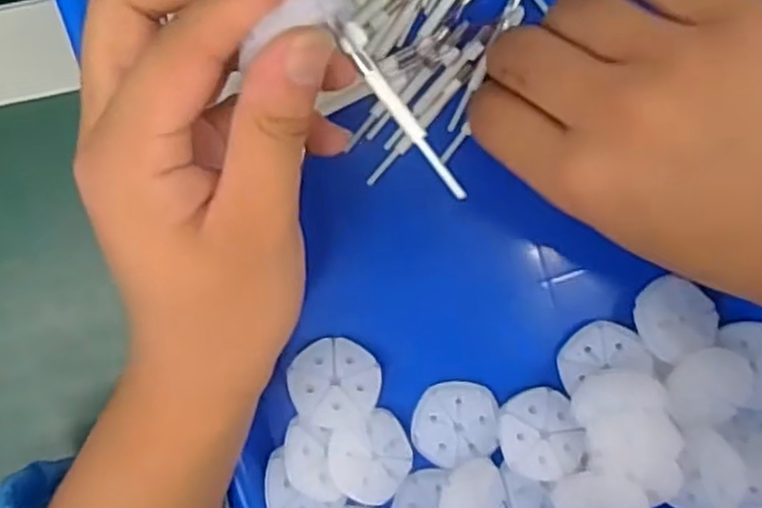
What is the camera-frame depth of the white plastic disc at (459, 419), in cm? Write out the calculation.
Opposite edges: (410, 424), (497, 424)
Actual size parallel to the image plane ≈ 3.8 cm
Apparent size = 497 − 410 = 87 px
Focal length ≈ 760 px
Distance = focal length × actual size / apparent size = 760 × 3.8 / 87 = 33.2 cm
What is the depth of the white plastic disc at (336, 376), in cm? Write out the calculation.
Opposite edges: (287, 383), (382, 383)
Actual size parallel to the image plane ≈ 4.0 cm
Apparent size = 382 − 287 = 95 px
Distance = focal length × actual size / apparent size = 760 × 4.0 / 95 = 32.0 cm
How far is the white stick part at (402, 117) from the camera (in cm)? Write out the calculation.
Opposite edges: (339, 19), (459, 199)
Actual size parallel to the image plane ≈ 6.4 cm
Apparent size = √((459 − 339)² + (199 − 19)²) = 216 px
Distance = focal length × actual size / apparent size = 760 × 6.4 / 216 = 22.5 cm
